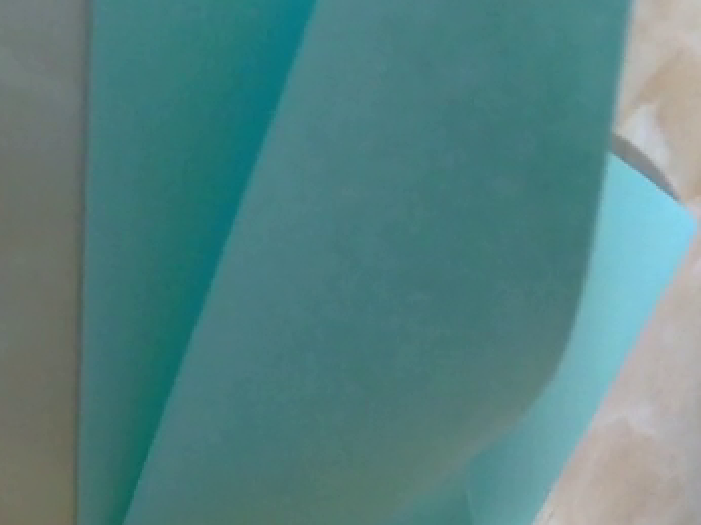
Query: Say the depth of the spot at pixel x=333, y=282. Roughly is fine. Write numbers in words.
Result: three inches
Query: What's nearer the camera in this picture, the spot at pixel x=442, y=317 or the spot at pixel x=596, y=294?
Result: the spot at pixel x=442, y=317
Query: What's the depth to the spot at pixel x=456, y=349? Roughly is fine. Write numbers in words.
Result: three inches
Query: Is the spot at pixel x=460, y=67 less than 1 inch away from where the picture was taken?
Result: no
